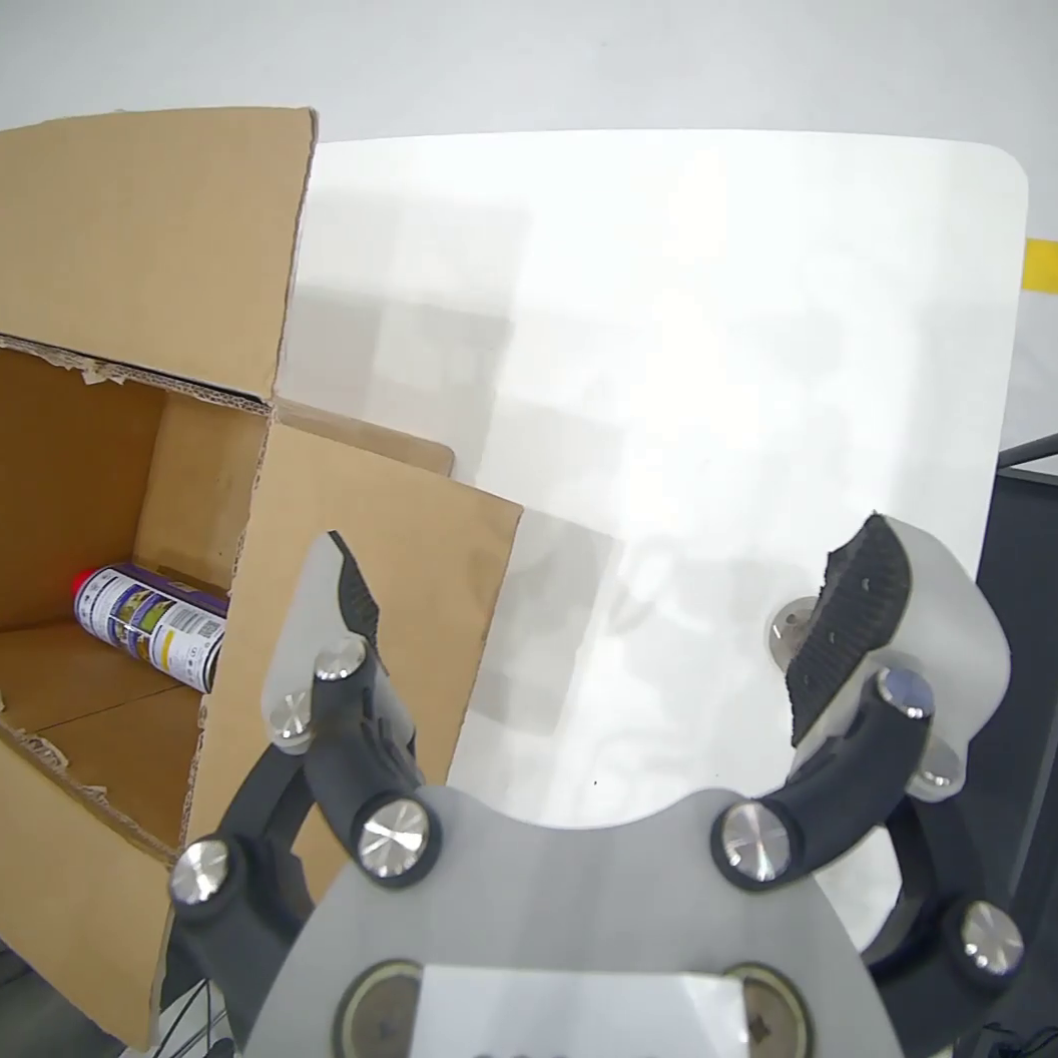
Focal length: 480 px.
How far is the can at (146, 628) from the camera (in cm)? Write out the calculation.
Actual size ≈ 6.1 cm
Edge pixels: (135, 658), (165, 579)
Size in the image = √((165 − 135)² + (658 − 579)²) = 85 px
Distance = focal length × actual size / size in the image = 480 × 6.1 / 85 = 34.4 cm
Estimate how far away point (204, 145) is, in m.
0.196
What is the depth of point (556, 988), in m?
0.045
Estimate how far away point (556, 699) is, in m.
0.336
